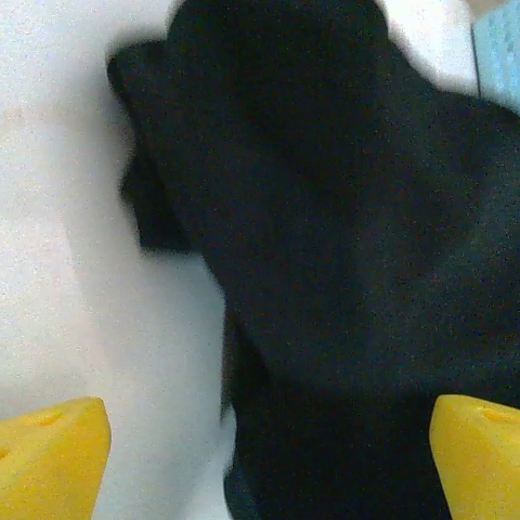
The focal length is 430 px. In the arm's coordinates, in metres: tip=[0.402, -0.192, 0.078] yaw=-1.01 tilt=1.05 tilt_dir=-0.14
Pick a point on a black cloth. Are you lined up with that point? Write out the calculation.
Black cloth: pixel (371, 239)
Spot straight below the gripper: (129, 407)
Error right in the image ≈ 0.025 m
Error up in the image ≈ 0.044 m
Image right, in the arm's axes = (cos(yaw), sin(yaw)) = (cos(-1.01), sin(-1.01)) = (0.532, -0.847)
Image up, in the arm's axes = (-sin(yaw), cos(yaw)) = (0.847, 0.532)
Move = error right × image right + error up × image up = 0.025 × (0.532, -0.847) + 0.044 × (0.847, 0.532) = (0.051, 0.002) m
New position = tip + move = (0.402, -0.192) + (0.051, 0.002) = (0.453, -0.190) m
Length of the move = √(0.051² + 0.002²) = 0.051 m
Lined up (within 0.02 m)? 0.051 ≥ 0.02, so no
